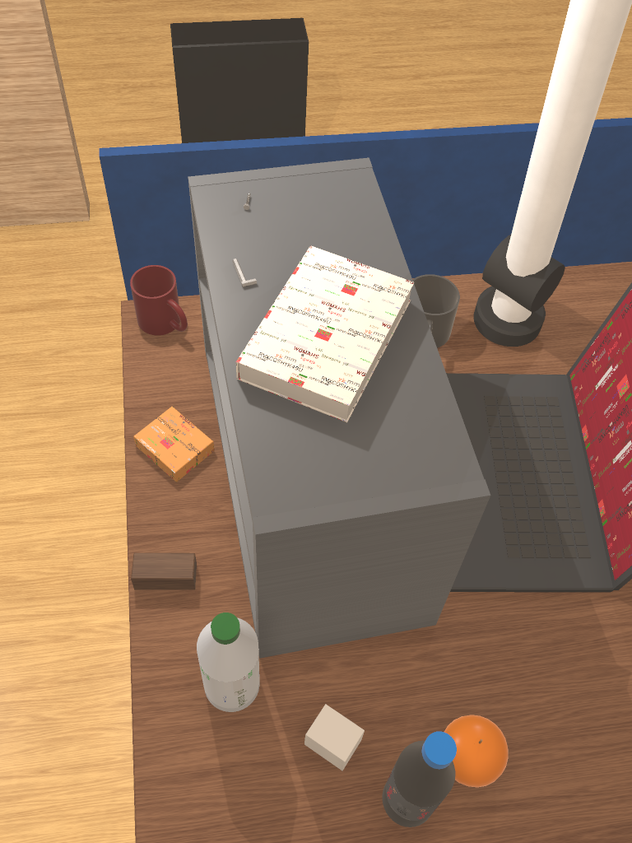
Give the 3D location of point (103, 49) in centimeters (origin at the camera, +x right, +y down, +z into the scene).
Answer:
(-78.2, -136.6, 325.2)

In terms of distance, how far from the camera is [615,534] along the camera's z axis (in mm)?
1162

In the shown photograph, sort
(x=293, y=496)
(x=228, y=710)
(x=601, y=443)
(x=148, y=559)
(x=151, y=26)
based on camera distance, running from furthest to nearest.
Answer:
(x=151, y=26), (x=601, y=443), (x=148, y=559), (x=228, y=710), (x=293, y=496)

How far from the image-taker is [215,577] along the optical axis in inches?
45.37

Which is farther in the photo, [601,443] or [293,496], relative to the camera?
[601,443]

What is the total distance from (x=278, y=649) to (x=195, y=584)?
5.65 inches

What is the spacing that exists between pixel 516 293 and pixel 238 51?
4.948 feet

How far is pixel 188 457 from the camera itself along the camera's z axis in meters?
1.222

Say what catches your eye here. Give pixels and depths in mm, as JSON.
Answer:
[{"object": "book", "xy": [325, 333], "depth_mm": 913}, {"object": "mug", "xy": [157, 309], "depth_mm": 1323}]

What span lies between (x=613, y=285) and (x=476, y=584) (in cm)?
61.8

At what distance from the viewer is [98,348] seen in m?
2.479

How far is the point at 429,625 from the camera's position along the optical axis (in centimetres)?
112.4

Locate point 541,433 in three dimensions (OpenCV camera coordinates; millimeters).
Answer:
(328, 17, 1287)

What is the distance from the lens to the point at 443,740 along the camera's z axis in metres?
0.824

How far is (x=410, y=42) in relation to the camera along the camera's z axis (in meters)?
3.360

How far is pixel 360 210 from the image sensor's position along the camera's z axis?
1.060m

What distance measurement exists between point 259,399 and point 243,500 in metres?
0.164

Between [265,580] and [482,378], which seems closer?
[265,580]
